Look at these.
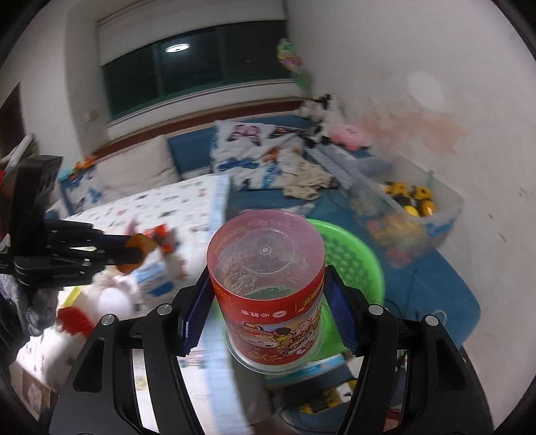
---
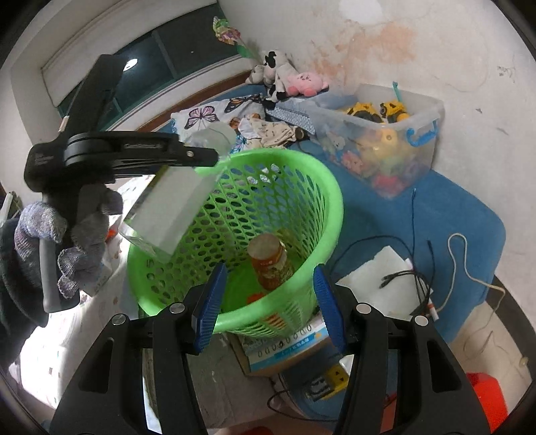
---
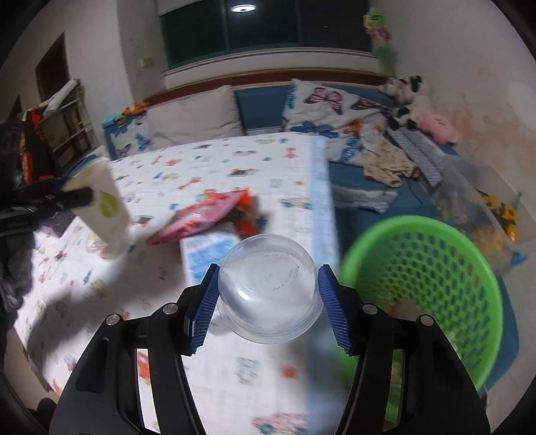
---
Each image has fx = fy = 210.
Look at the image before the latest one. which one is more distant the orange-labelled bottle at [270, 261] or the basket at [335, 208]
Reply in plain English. I think the orange-labelled bottle.
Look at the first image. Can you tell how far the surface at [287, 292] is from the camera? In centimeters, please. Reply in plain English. Somewhere near 7.9 cm.
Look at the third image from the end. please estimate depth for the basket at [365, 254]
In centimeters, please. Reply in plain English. The basket at [365, 254] sits about 32.8 cm away.
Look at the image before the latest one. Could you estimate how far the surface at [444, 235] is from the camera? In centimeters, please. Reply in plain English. It's roughly 37.6 cm from the lens.
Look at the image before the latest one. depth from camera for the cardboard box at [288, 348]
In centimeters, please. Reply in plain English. The camera is 31.0 cm from the cardboard box at [288, 348].
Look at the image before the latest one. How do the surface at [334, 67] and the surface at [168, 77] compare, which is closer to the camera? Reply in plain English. That's the surface at [334, 67].
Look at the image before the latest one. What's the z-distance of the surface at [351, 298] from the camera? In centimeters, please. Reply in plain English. It's roughly 8.3 cm from the lens.
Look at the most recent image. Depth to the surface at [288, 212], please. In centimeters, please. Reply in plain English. Roughly 29.5 cm.
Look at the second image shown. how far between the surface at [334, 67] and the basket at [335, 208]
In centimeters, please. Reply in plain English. Around 92.2 cm.
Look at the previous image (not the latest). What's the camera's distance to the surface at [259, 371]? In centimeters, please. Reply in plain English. Somewhere near 28.9 cm.
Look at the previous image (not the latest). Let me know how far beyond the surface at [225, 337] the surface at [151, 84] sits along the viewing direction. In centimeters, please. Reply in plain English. Something like 119.1 cm.
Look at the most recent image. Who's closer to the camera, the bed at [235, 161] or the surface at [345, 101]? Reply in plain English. The bed at [235, 161] is closest.
